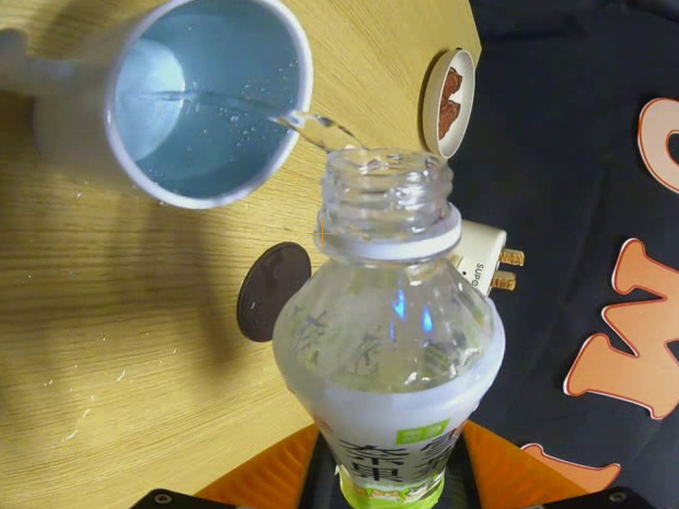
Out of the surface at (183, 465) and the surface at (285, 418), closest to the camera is the surface at (183, 465).
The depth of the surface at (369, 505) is 12.8 cm.
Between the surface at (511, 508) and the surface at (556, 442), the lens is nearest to the surface at (511, 508).
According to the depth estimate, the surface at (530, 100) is 60.5 cm from the camera.
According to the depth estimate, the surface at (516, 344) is 60.2 cm from the camera.
